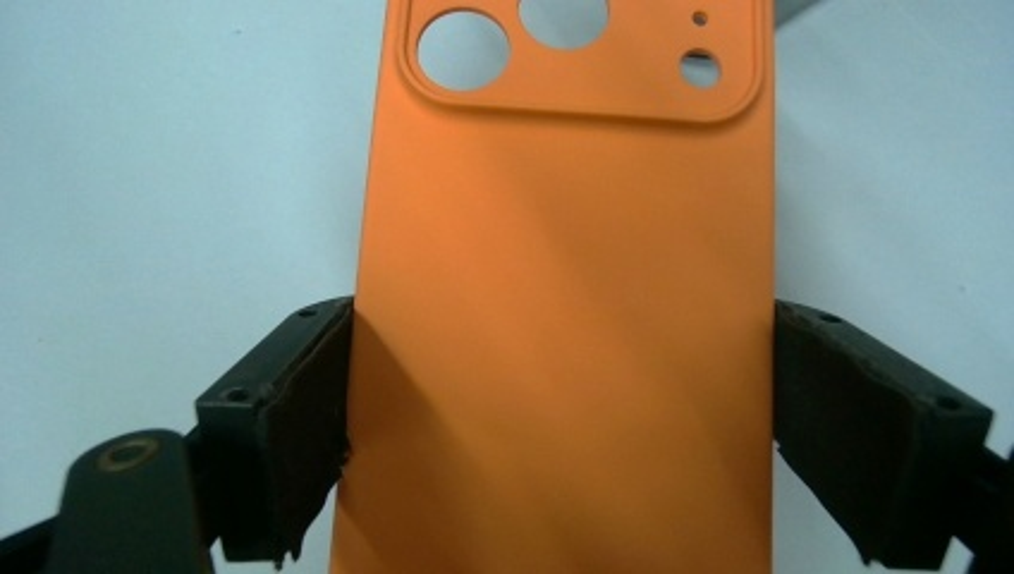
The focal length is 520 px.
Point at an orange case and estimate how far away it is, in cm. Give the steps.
Position in the image: (560, 383)
Endpoints: (359, 287), (771, 287)
Apparent size = 771 − 359 = 412 px
Actual size ≈ 6.4 cm
Depth = focal length × actual size / apparent size = 520 × 6.4 / 412 = 8.1 cm
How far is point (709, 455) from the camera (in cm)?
7.8
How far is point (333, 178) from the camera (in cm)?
15.4
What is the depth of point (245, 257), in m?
0.15
